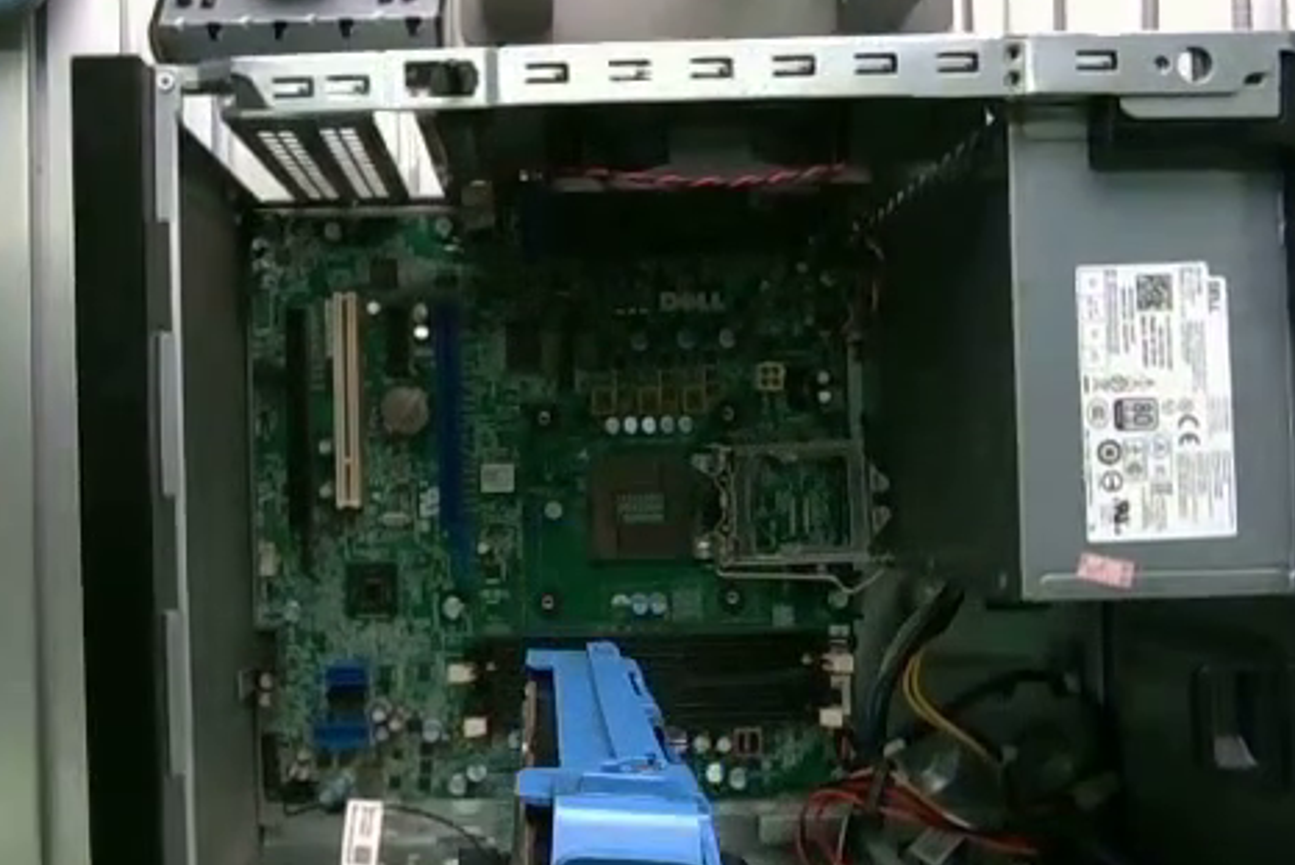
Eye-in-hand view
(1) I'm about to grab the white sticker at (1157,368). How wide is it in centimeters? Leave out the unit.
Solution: 4.3
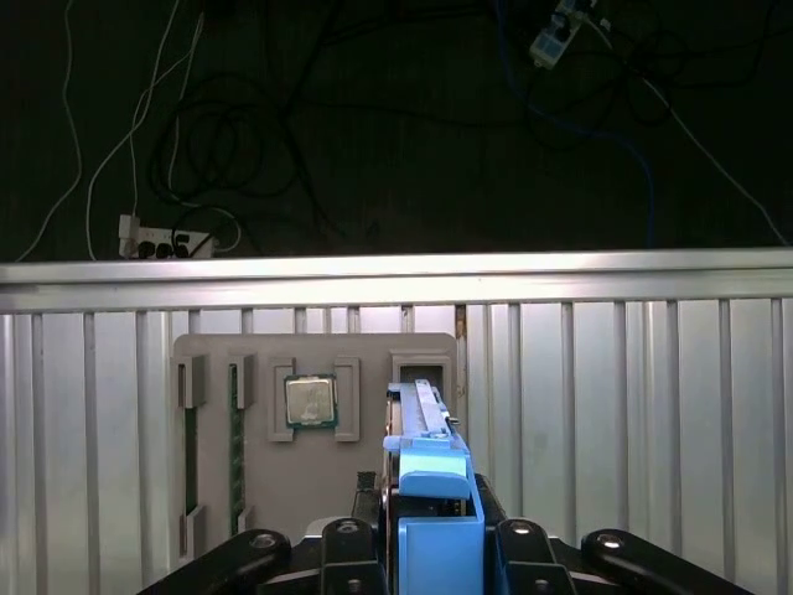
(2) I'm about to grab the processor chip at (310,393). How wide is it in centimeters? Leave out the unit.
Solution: 3.4
